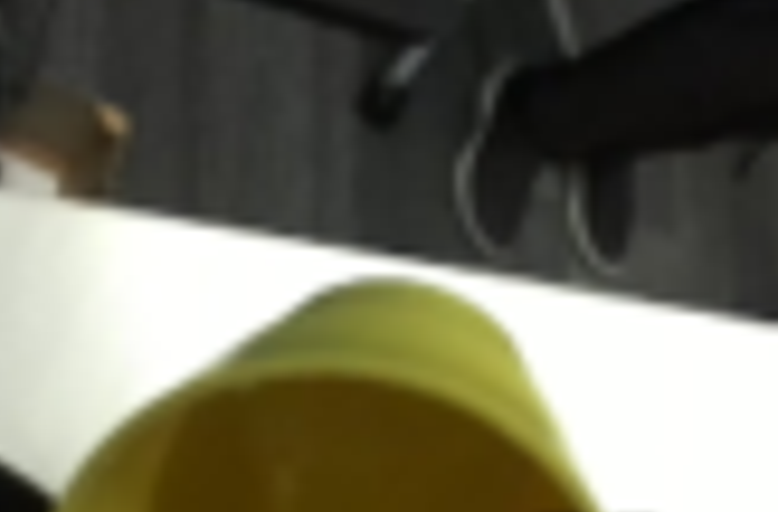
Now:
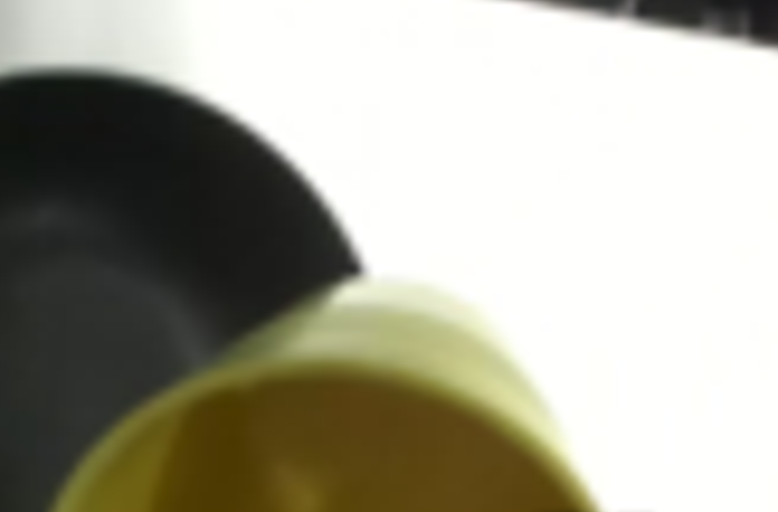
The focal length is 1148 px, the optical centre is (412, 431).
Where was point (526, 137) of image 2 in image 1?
hidden
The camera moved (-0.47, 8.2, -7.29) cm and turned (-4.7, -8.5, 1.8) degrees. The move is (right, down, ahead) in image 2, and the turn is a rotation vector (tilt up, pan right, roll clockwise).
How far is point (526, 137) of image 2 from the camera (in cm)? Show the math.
Match in image 1: hidden, so can't triangulate
Depth by eye ≈ 48.6 cm
